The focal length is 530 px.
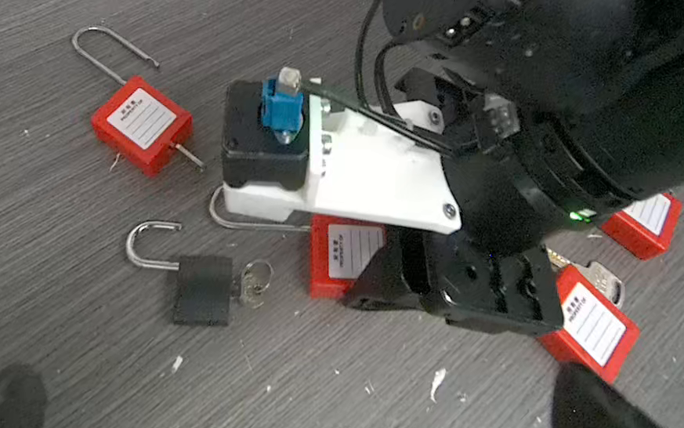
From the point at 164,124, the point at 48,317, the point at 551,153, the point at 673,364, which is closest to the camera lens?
the point at 551,153

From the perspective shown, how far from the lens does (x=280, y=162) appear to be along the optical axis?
0.613 feet

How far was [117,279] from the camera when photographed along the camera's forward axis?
284 mm

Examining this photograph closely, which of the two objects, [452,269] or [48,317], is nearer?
[452,269]

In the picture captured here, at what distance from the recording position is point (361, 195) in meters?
0.20

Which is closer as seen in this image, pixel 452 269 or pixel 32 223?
pixel 452 269

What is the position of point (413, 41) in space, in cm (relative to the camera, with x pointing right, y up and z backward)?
(1.8, 4.2, -13.2)

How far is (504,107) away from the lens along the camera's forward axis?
193 mm

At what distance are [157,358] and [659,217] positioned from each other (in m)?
0.30

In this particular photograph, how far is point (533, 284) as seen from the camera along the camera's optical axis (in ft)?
0.74

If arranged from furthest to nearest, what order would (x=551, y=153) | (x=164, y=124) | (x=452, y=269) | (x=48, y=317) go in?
(x=164, y=124) > (x=48, y=317) > (x=452, y=269) > (x=551, y=153)

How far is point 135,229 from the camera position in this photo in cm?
29.0

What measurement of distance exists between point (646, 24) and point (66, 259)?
0.28m

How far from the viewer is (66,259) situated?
0.28 meters

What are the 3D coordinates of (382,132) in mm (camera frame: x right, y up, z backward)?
(16, 32, -212)

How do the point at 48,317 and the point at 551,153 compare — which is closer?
the point at 551,153

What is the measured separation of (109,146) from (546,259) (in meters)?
0.24

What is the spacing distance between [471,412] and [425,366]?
0.03 metres

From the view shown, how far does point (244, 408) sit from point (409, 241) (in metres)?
0.12

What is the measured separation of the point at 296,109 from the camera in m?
0.19

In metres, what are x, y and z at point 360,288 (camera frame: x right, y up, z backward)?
(0.008, -0.030, -0.261)

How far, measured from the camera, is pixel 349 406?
291mm

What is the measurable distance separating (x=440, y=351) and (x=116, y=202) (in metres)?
0.20
